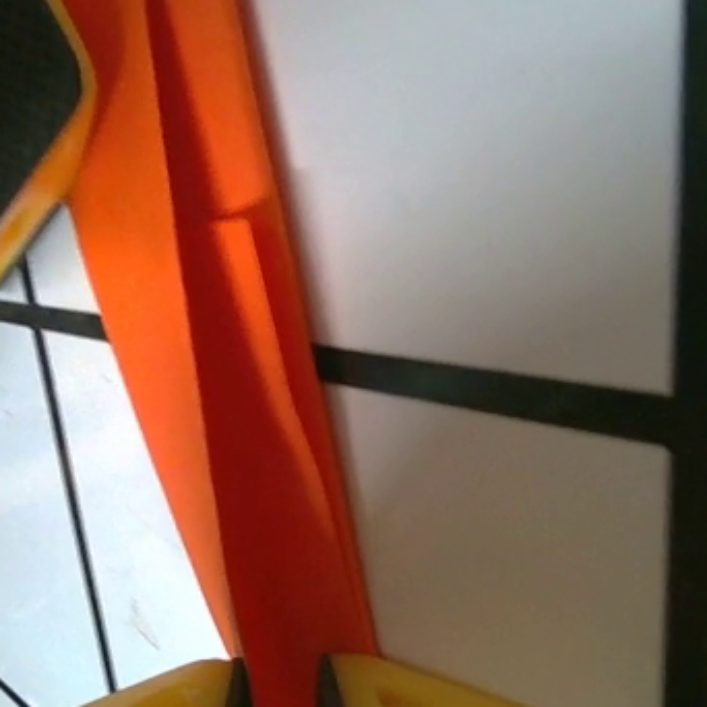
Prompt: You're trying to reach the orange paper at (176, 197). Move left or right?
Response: left

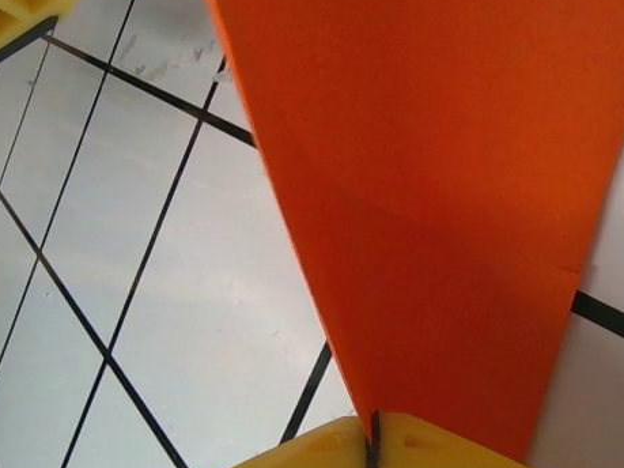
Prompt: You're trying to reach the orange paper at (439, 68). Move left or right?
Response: right

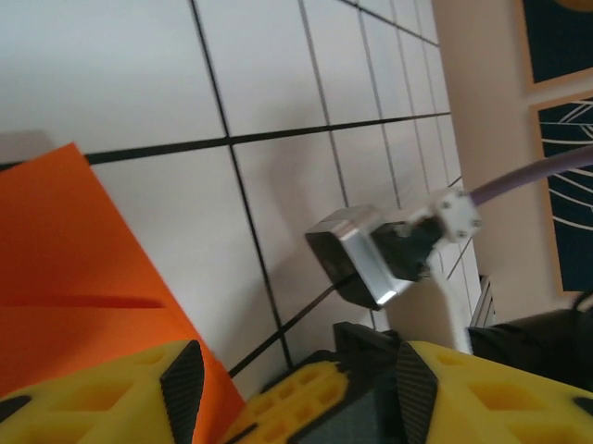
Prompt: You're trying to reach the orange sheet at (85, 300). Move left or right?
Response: left

